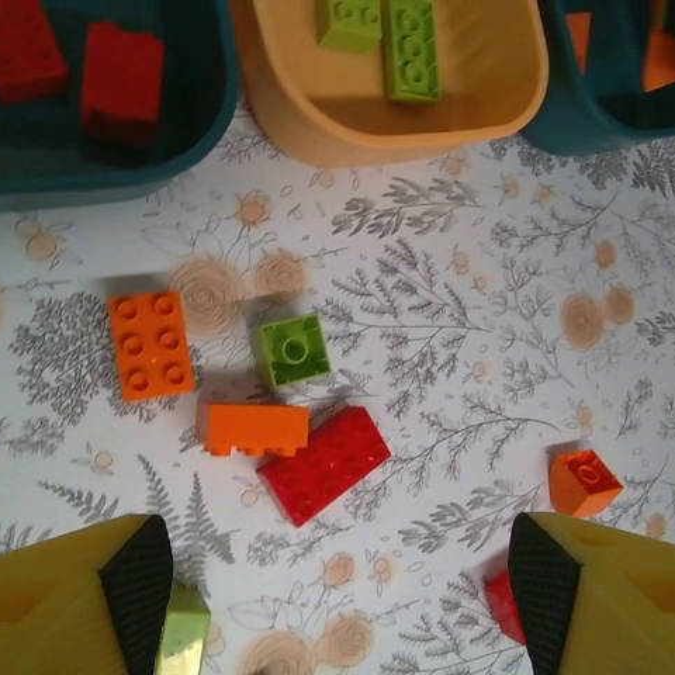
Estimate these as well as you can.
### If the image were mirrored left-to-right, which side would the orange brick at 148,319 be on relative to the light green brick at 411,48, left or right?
right

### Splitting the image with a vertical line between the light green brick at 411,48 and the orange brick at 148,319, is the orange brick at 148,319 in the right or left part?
left

